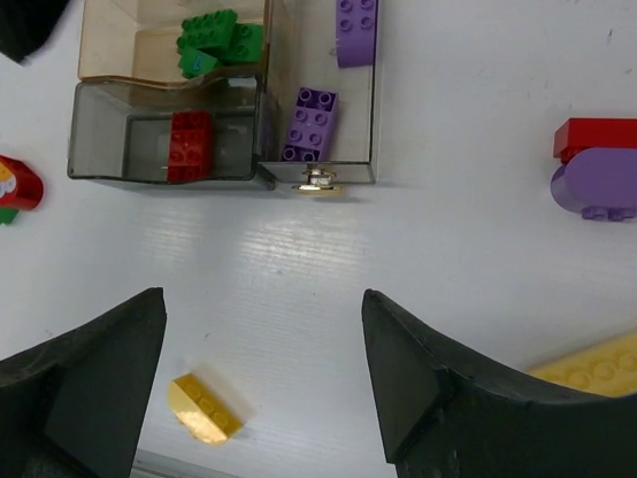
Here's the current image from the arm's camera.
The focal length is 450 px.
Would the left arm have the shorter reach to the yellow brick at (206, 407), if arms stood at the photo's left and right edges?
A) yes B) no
A
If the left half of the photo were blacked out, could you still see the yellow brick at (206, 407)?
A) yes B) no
B
